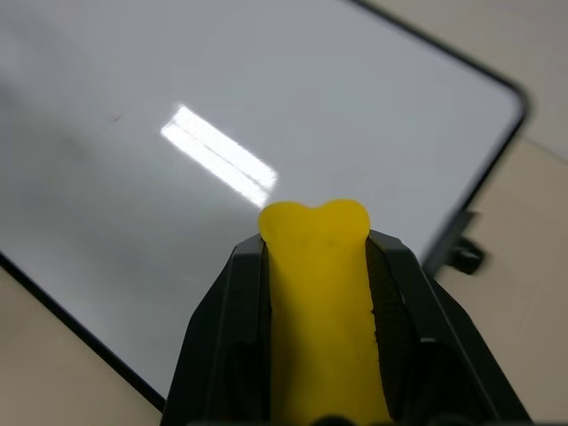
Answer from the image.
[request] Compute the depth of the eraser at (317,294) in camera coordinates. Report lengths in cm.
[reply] 9
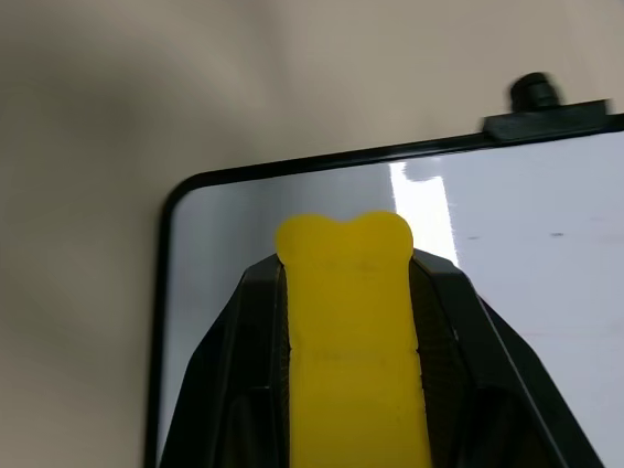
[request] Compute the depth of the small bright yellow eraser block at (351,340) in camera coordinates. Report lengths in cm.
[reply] 8
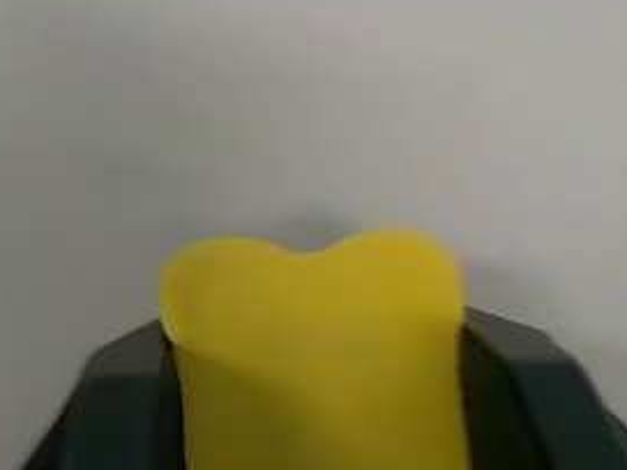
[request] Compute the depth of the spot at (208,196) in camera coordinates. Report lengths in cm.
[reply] 12
